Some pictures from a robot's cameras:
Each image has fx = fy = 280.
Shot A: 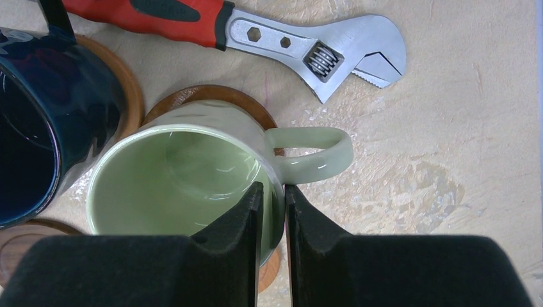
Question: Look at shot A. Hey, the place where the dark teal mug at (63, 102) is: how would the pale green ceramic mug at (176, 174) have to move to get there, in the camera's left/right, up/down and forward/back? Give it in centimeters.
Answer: 2.3 cm to the left, 3.6 cm up and 7.6 cm back

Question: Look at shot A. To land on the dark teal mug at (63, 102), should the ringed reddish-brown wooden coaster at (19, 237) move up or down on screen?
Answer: up

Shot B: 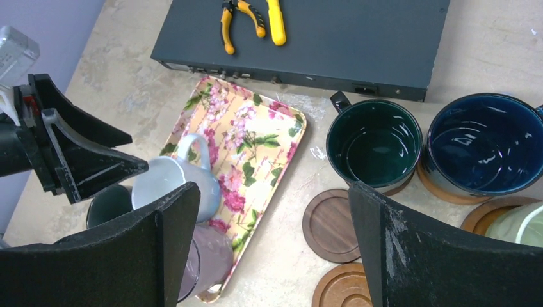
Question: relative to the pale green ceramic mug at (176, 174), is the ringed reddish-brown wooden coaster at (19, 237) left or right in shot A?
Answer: left

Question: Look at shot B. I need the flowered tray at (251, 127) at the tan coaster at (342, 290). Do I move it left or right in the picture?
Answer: right

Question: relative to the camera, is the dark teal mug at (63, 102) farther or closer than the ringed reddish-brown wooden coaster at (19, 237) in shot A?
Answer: closer

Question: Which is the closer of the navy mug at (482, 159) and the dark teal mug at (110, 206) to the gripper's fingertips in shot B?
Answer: the navy mug

